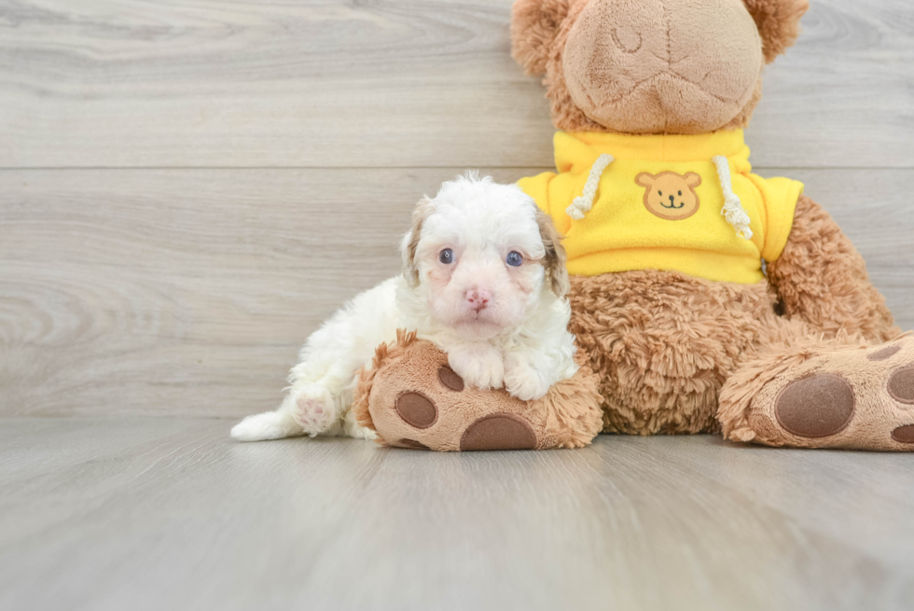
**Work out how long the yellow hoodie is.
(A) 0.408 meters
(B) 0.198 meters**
(B)

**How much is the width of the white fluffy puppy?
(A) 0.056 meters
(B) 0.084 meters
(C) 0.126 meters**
(C)

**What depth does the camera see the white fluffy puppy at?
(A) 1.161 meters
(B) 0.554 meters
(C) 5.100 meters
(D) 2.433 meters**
(B)

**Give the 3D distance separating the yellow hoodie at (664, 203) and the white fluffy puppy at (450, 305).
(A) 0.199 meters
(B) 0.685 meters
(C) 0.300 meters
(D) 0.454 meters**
(A)

